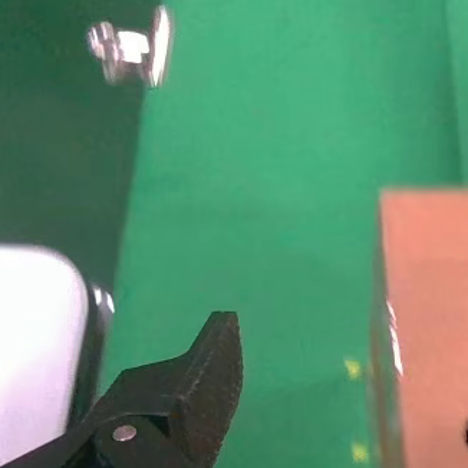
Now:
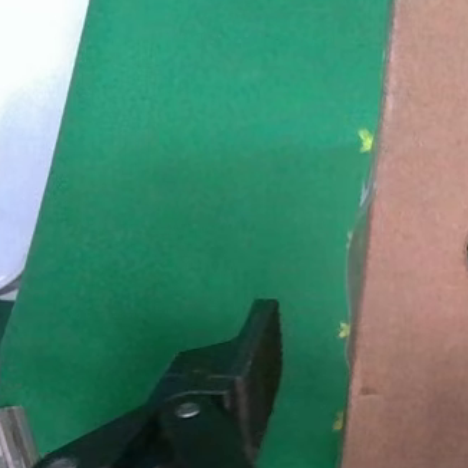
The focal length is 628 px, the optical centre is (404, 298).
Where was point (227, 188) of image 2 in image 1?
[247, 437]
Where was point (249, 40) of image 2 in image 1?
[248, 314]
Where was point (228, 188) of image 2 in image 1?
[249, 437]
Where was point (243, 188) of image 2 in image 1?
[261, 434]
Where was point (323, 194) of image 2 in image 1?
[330, 425]
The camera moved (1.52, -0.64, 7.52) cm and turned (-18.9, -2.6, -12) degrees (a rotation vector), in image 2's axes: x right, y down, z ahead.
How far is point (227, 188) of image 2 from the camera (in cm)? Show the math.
In image 1: (247, 437)
Lens distortion: small
Corrected for the turn = (247, 437) rotated by (18.9, 2.6, 12) degrees = (275, 196)
Disparity in x = 275 - 227 = 48 px
Pixels from centre = 275 - 404 = -129 px
Depth = (focal length * move right - pixels from centre * move ahead) / disparity = (628 * 1.52 - (-129) * 7.52) / 48 = (954.56 - (-970.08)) / 48 = 1924.64 / 48 = 40.1 cm
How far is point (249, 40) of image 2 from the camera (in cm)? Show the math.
In image 1: (248, 314)
Lens distortion: small
Corrected for the turn = (248, 314) rotated by (18.9, 2.6, 12) degrees = (293, 71)
Disparity in x = 293 - 249 = 44 px
Pixels from centre = 293 - 404 = -111 px
Depth = (focal length * move right - pixels from centre * move ahead) / disparity = (628 * 1.52 - (-111) * 7.52) / 44 = (954.56 - (-834.72)) / 44 = 1789.28 / 44 = 40.7 cm
